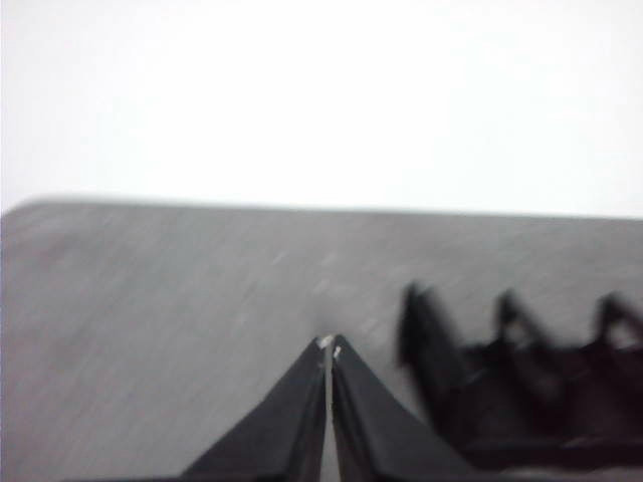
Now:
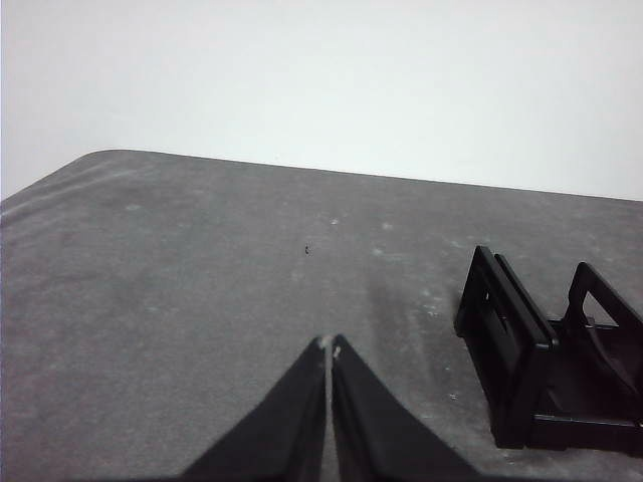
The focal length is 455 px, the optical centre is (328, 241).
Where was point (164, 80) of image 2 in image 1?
[95, 125]
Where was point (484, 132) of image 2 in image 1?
[415, 161]
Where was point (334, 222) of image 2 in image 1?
[276, 259]
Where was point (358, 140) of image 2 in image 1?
[296, 174]
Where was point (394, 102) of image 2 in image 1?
[328, 138]
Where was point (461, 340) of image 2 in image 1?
[403, 370]
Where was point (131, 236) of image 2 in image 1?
[64, 291]
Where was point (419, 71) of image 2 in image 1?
[350, 108]
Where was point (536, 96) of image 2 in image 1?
[459, 127]
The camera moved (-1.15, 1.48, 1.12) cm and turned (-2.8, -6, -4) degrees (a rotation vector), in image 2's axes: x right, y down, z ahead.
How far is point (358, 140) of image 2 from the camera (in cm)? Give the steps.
Same point in image 1: (296, 174)
Lens distortion: small
With the camera's turn undone = (296, 174) rotated by (2.8, 6, 4) degrees = (349, 151)
Disparity in y = 151 - 140 = 11 px
Pixels from centre = 151 - 241 = -90 px
Depth = (focal length * move down - pixels from centre * move ahead) / disparity = (455 * 1.48 - (-90) * 1.12) / 11 = (673.4 - (-100.8)) / 11 = 774.2 / 11 = 70.4 cm
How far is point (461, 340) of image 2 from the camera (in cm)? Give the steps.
Same point in image 1: (403, 370)
Lens distortion: small
With the camera's turn undone = (403, 370) rotated by (2.8, 6, 4) degrees = (443, 355)
Disparity in x = 443 - 461 = -18 px
Pixels from centre = 443 - 328 = 115 px
Depth = (focal length * move right - pixels from centre * move ahead) / disparity = (455 * (-1.15) - 115 * 1.12) / (-18) = (-523.25 - 128.8) / (-18) = -652.05 / (-18) = 36.2 cm
